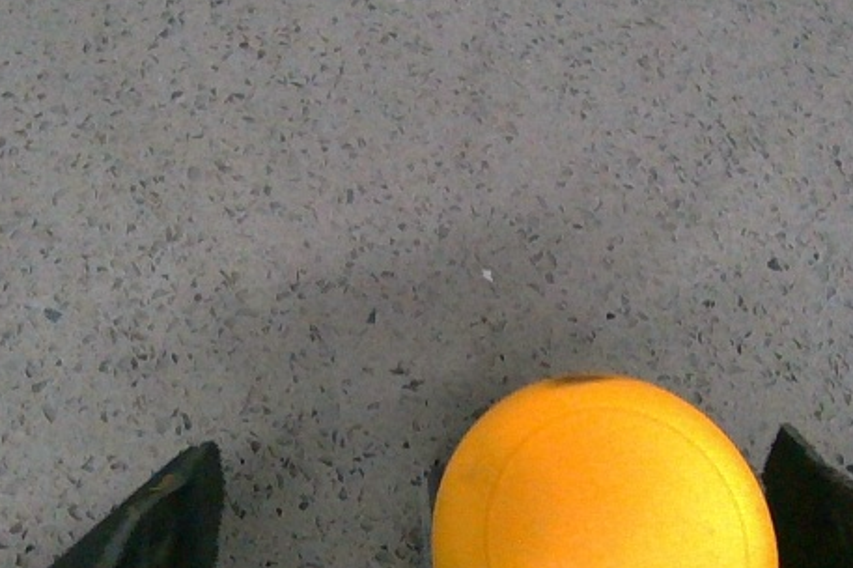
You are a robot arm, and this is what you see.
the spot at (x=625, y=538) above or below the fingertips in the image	below
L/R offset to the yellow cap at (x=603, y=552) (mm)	right by 11
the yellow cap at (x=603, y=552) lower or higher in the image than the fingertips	lower
